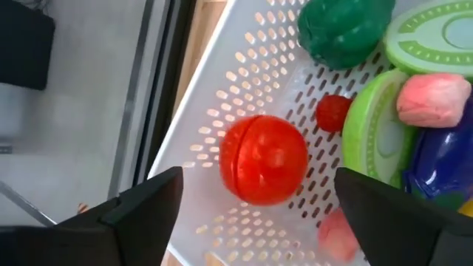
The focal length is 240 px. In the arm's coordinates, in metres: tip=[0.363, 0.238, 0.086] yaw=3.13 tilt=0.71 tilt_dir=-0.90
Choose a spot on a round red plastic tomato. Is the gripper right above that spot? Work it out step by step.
Round red plastic tomato: at (268, 154)
Where the gripper would land: (295, 177)
Error right in the image ≈ -0.011 m
Error up in the image ≈ 0.014 m
Image right, in the arm's axes = (cos(yaw), sin(yaw)) = (cos(3.13), sin(3.13)) = (-1.000, 0.012)
Image up, in the arm's axes = (-sin(yaw), cos(yaw)) = (-0.012, -1.000)
Move = error right * image right + error up * image up = -0.011 * (-1.000, 0.012) + 0.014 * (-0.012, -1.000) = (0.011, -0.014) m
Goal = tip + move = (0.363, 0.238) + (0.011, -0.014) = (0.374, 0.224) m
Length of the move = sqrt(0.011^2 + (-0.014)^2) = 0.018 m
Lined up (within 0.02 m)? 0.018 < 0.02, so yes
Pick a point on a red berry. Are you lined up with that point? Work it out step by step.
Red berry: at (332, 108)
Where the gripper would land: (295, 177)
Error right in the image ≈ 0.024 m
Error up in the image ≈ 0.048 m
Image right, in the arm's axes = (cos(yaw), sin(yaw)) = (cos(3.13), sin(3.13)) = (-1.000, 0.012)
Image up, in the arm's axes = (-sin(yaw), cos(yaw)) = (-0.012, -1.000)
Move = error right * image right + error up * image up = 0.024 * (-1.000, 0.012) + 0.048 * (-0.012, -1.000) = (-0.025, -0.048) m
Goal = tip + move = (0.363, 0.238) + (-0.025, -0.048) = (0.338, 0.190) m
Length of the move = sqrt((-0.025)^2 + (-0.048)^2) = 0.054 m
Lined up (within 0.02 m)? 0.054 >= 0.02, so no
